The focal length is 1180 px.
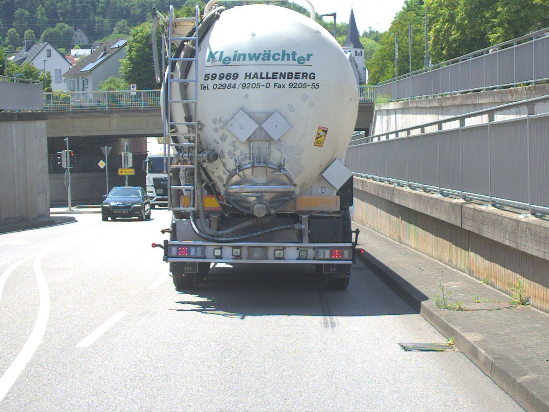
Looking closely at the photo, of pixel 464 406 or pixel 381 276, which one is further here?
pixel 381 276

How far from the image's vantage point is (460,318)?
12.2 meters

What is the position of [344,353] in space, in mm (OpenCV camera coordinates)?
(636, 1326, 10653)

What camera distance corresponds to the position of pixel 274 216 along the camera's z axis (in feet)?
46.3

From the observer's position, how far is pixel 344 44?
1444 centimetres

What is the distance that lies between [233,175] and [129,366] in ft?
15.2

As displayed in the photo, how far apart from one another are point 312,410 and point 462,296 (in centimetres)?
668

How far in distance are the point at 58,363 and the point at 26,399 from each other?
5.86 feet

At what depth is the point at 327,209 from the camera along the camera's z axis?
1472cm

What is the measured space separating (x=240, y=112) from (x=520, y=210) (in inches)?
156

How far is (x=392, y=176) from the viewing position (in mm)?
31489

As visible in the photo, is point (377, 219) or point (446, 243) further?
point (377, 219)

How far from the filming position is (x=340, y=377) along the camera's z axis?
927 centimetres

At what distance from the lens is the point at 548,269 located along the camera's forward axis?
12.4 meters

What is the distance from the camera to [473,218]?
16.8 meters

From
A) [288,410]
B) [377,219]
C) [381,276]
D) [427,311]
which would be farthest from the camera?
[377,219]

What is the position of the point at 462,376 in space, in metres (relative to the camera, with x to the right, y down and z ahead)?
(1.51, 1.36, 9.44)

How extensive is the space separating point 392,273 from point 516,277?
16.5 feet

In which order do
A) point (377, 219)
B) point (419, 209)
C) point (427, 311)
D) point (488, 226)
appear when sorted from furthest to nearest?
point (377, 219), point (419, 209), point (488, 226), point (427, 311)

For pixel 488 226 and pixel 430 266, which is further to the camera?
pixel 430 266

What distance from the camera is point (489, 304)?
1323 cm

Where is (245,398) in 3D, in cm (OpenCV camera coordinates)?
(-21, 137, 846)

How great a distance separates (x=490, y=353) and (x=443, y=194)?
476 inches
